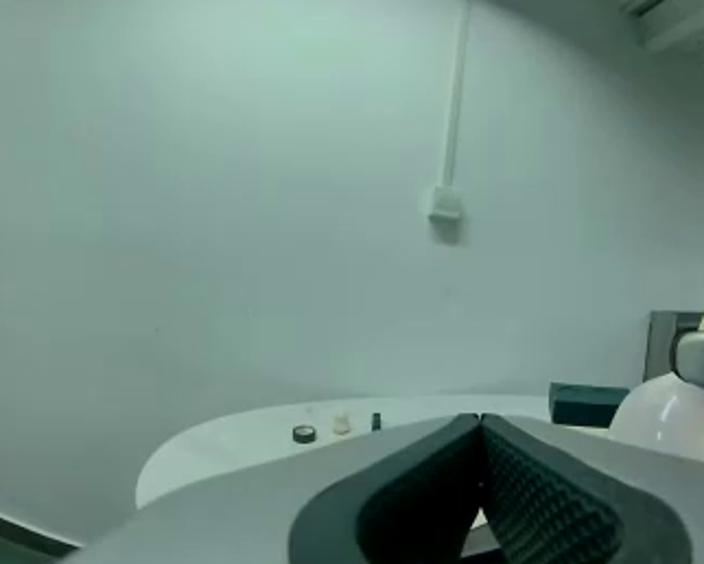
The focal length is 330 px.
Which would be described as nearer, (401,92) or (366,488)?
(366,488)

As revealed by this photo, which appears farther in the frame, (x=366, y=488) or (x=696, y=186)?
(x=696, y=186)

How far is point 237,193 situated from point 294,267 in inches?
10.56

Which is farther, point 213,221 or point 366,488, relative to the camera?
point 213,221

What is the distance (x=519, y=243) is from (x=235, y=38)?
1160 millimetres

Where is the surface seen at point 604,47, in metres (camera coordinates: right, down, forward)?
(1.053, -1.085, 0.963)

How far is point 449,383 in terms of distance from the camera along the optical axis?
3.345 ft

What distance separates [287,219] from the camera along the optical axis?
0.976 m

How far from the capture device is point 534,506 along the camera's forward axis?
0.066 meters

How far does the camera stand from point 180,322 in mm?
986

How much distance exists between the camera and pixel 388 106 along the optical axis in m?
0.964

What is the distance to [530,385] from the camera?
103.1 centimetres

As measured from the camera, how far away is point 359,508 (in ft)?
0.202

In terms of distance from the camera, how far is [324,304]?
0.994m

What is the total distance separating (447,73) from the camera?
0.961m

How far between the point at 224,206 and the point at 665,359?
5.674 feet

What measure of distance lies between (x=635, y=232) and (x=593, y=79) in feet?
2.323

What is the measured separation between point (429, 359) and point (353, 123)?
769 millimetres

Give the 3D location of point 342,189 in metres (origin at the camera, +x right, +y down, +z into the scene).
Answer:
(-0.036, -0.271, 0.976)

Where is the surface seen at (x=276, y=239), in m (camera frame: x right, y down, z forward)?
(-0.216, -0.118, 0.980)

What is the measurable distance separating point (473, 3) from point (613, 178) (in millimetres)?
915
